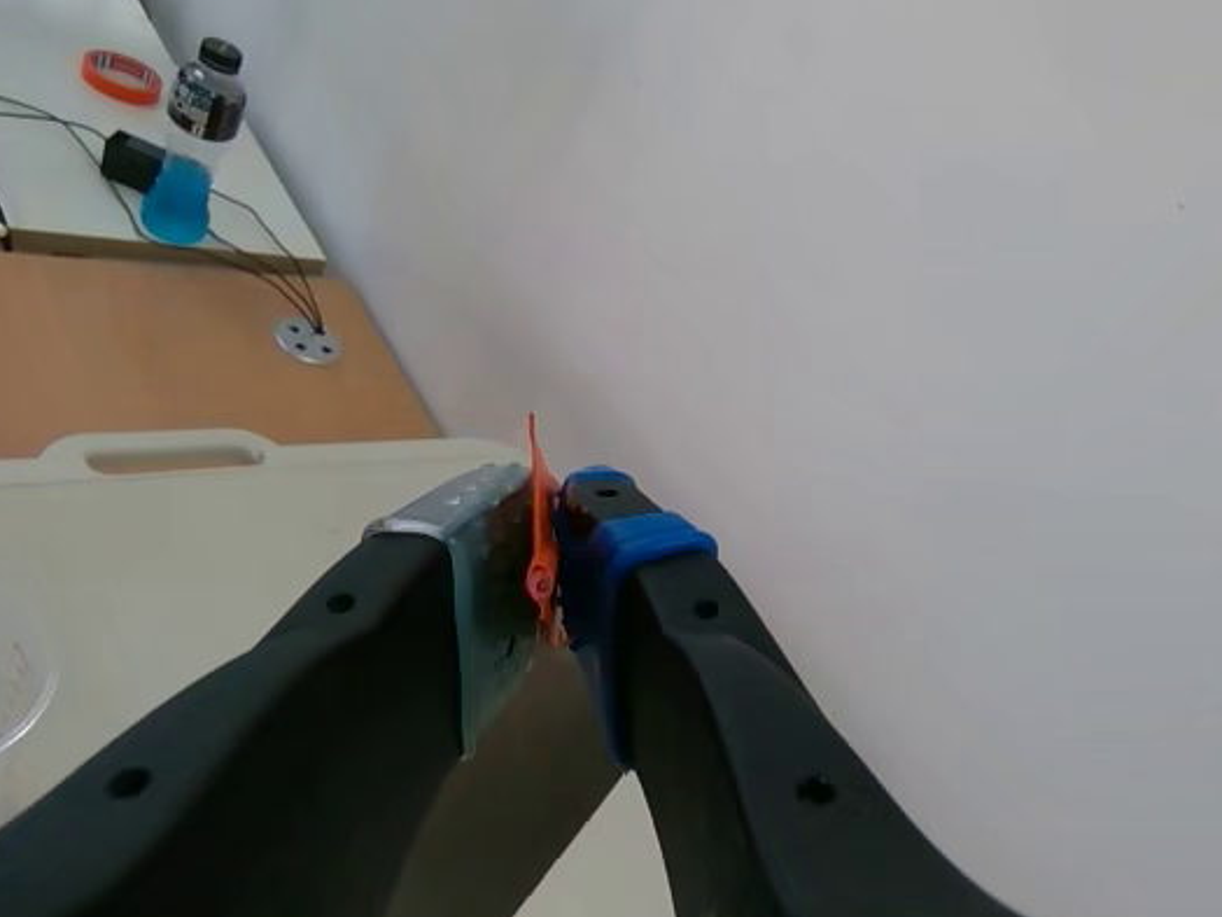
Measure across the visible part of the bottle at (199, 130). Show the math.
Real size ≈ 22.4 cm
Endpoints: (172, 241), (223, 39)
Size in pixels = √((223 - 172)² + (241 - 39)²) = 208 px
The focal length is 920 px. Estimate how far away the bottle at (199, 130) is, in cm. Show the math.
Distance from the camera = focal length · real size / size in pixels = 920 · 22.4 / 208 = 99.1 cm
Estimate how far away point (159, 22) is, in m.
1.431
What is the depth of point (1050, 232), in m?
0.578
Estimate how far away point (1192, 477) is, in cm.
54.1
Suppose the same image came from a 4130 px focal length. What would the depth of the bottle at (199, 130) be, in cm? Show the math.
Distance from the camera = focal length · real size / size in pixels = 4130 · 22.4 / 208 = 444.8 cm
